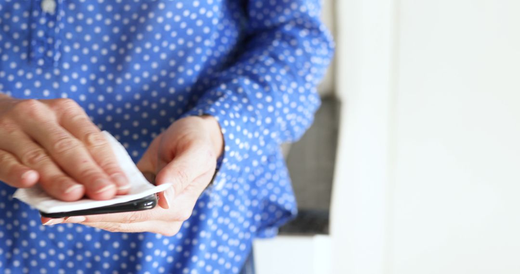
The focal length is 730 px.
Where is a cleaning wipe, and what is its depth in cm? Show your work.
Location: (81, 204)
Edges: (14, 196), (170, 184)
Size in the image = √((170 − 14)² + (196 − 184)²) = 156 px
Actual size ≈ 15.8 cm
Depth = focal length × actual size ÷ size in the image = 730 × 15.8 ÷ 156 = 73.9 cm
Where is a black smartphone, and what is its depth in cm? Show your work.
Location: (111, 208)
Edges: (41, 216), (156, 202)
Size in the image = √((156 − 41)² + (216 − 202)²) = 116 px
Actual size ≈ 11.4 cm
Depth = focal length × actual size ÷ size in the image = 730 × 11.4 ÷ 116 = 71.7 cm
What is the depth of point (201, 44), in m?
1.07
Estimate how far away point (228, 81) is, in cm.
107.4
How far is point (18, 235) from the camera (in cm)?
106.0
